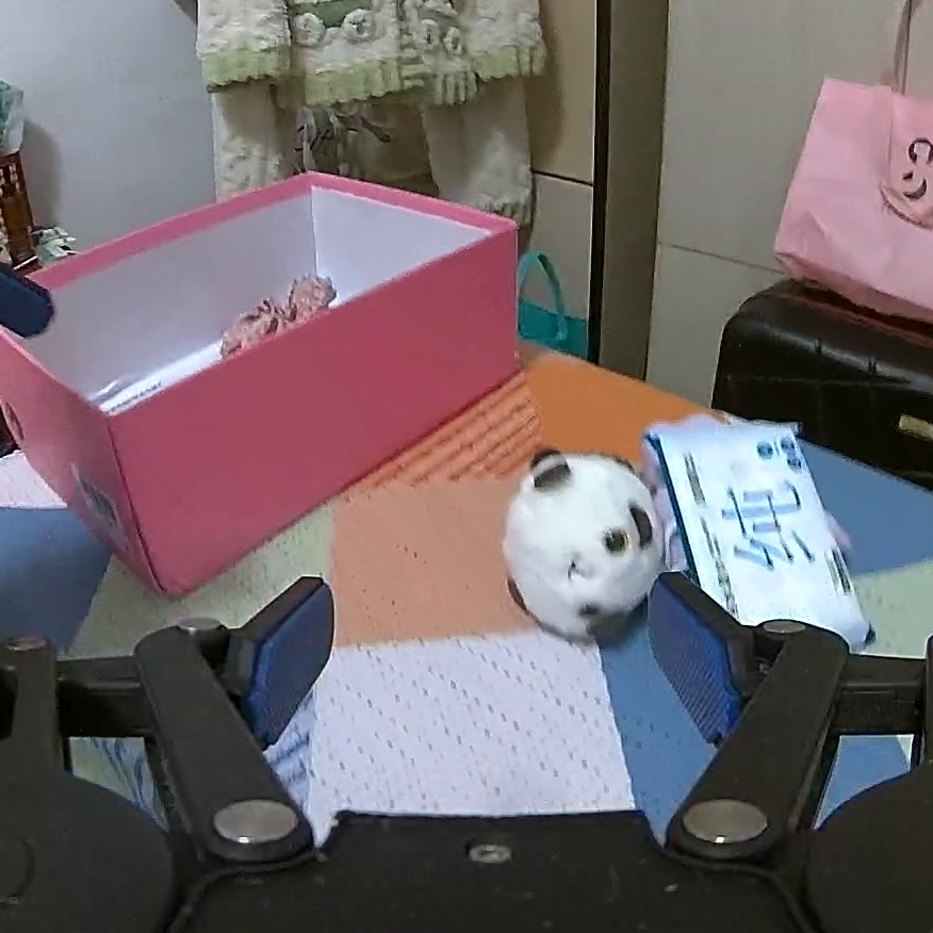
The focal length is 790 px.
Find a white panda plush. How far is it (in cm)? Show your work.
Pixel: (585, 543)
Opposite edges: (575, 643), (592, 452)
Size in the image = √((592 - 575)² + (643 - 452)²) = 192 px
True size ≈ 8.3 cm
Distance = focal length × true size / size in the image = 790 × 8.3 / 192 = 34.2 cm
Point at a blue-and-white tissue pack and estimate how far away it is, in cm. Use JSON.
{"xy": [757, 534], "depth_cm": 34.3}
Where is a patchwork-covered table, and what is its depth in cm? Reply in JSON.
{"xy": [437, 527], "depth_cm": 41.2}
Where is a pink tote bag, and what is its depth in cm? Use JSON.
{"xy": [912, 207], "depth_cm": 82.9}
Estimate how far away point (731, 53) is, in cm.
99.4
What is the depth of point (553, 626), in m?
0.335
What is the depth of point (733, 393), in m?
0.984
